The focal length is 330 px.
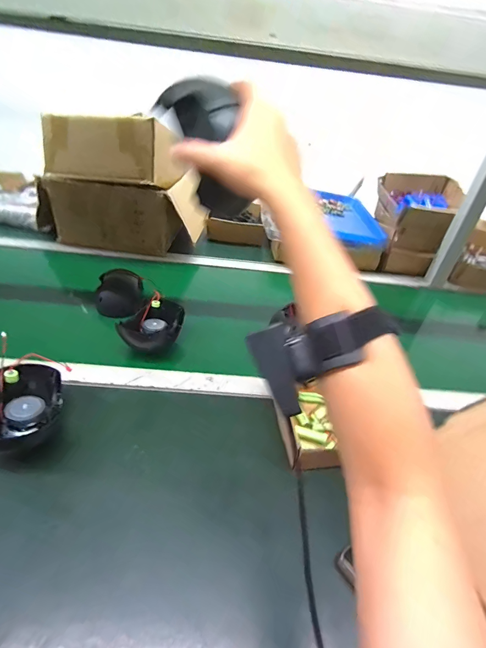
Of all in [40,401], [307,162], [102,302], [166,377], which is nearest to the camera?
[40,401]

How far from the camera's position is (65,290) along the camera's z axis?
0.92 metres

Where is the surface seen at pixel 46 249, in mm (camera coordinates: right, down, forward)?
(-543, -206, 899)

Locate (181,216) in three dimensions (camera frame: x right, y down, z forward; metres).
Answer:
(-0.157, -0.272, 0.824)

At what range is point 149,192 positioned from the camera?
79.1 centimetres

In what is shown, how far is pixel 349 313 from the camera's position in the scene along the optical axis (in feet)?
0.71

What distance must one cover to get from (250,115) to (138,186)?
1.915 feet

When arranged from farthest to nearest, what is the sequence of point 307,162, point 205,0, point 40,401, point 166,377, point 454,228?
point 307,162 > point 454,228 > point 166,377 > point 40,401 > point 205,0

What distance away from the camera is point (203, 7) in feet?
1.00

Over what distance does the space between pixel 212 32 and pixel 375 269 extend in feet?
2.54

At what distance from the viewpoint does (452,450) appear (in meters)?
0.35

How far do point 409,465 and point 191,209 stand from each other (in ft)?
2.65

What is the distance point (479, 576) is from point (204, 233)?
0.95 m

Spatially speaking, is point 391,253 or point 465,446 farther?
point 391,253

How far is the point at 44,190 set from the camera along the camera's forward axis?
809 mm

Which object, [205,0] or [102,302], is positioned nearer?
[205,0]

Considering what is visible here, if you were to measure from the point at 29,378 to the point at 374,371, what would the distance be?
475mm

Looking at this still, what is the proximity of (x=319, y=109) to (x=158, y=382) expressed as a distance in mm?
1220

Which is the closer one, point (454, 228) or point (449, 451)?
point (449, 451)

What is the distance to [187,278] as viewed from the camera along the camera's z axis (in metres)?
0.92

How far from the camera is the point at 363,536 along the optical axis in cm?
18.7

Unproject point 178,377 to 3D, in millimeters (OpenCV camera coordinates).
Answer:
(-109, 91, 554)

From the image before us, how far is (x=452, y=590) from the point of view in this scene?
0.518ft
